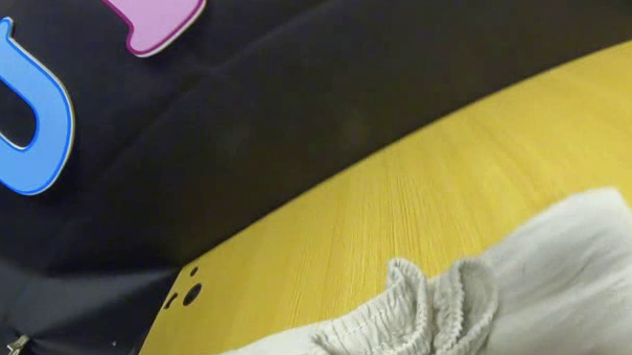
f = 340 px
**Question:** What is the Euclidean distance between the trousers at (585, 337) and the table at (500, 161)? Reply in plain English.
**Answer:** Around 0.214 m, point to point.

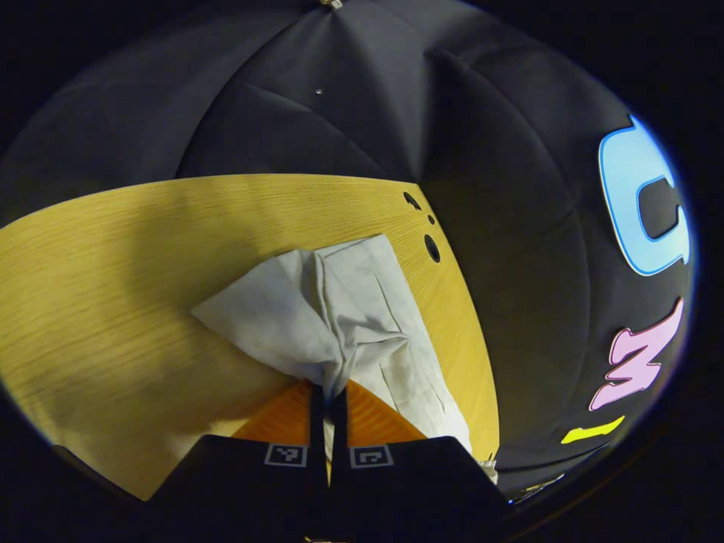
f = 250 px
**Question:** What is the Euclidean distance between point (127, 310) and the pale trousers at (340, 317)? Reply in plain English.
**Answer:** Around 0.119 m, point to point.

